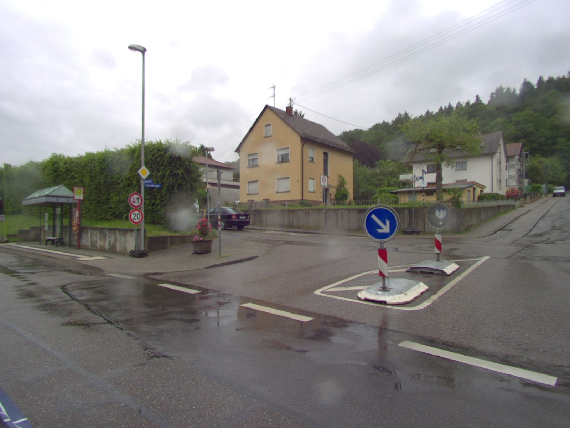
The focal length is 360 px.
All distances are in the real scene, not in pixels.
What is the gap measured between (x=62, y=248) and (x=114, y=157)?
5.39m

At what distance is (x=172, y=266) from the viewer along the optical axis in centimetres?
1137

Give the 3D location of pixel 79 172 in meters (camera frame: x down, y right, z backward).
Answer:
(-2.58, -13.13, -22.27)

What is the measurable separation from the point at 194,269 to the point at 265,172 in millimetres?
24942

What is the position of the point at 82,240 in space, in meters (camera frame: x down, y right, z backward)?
(1.30, -10.09, -17.36)

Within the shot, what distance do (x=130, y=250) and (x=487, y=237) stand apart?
1257 cm

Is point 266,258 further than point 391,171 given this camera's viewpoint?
No

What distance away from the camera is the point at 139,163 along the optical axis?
1673 cm

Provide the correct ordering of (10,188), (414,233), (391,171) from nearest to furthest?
(414,233) < (10,188) < (391,171)

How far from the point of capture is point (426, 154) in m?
23.4

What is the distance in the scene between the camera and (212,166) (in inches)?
1838

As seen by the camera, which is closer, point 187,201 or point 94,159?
point 187,201

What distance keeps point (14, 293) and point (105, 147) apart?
15.3 metres

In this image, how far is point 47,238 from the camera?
2241 centimetres

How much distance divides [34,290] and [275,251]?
7740 millimetres

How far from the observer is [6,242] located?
22034 mm

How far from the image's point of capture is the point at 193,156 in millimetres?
16451

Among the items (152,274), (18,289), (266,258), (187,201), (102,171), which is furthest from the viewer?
(102,171)

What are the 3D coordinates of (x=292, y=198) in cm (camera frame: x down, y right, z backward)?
(-133, 68, -3261)

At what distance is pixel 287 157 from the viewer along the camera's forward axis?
36.6m

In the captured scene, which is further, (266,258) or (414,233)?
(266,258)

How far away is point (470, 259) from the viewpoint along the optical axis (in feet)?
19.3

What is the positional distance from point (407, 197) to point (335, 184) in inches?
524
